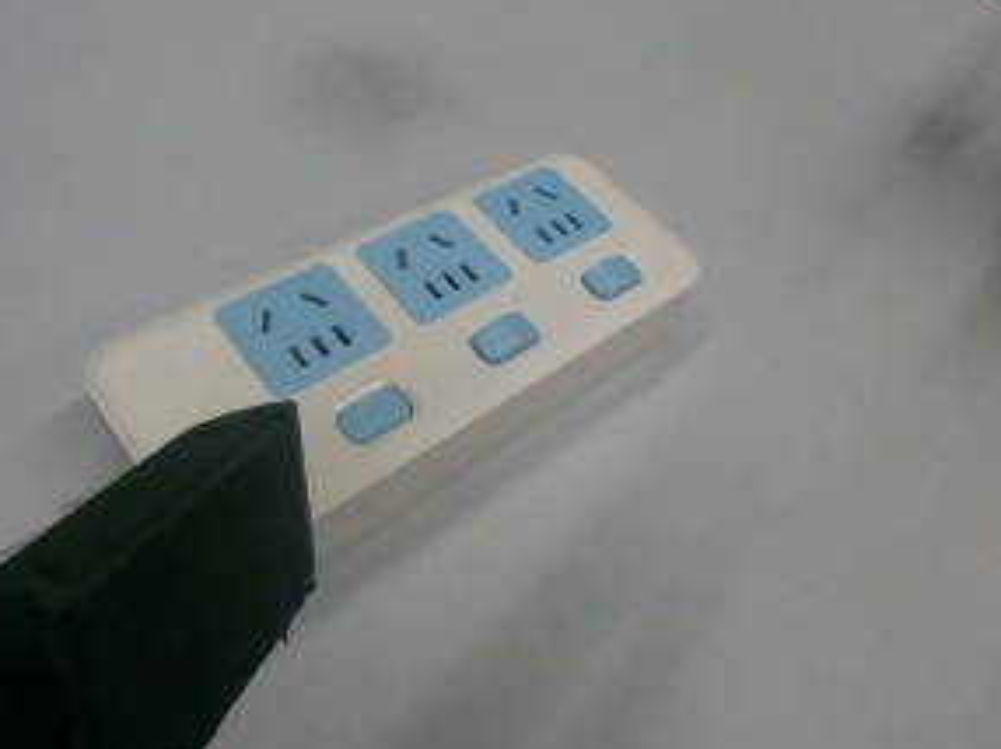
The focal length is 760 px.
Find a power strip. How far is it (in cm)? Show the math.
Position in the image: (425, 334)
Endpoints: (354, 238), (456, 468)
Size in the image = √((456 − 354)² + (468 − 238)²) = 252 px
Actual size ≈ 7.4 cm
Depth = focal length × actual size ÷ size in the image = 760 × 7.4 ÷ 252 = 22.3 cm
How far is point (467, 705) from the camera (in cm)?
18.3
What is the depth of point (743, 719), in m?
0.195
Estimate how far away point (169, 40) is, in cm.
29.8
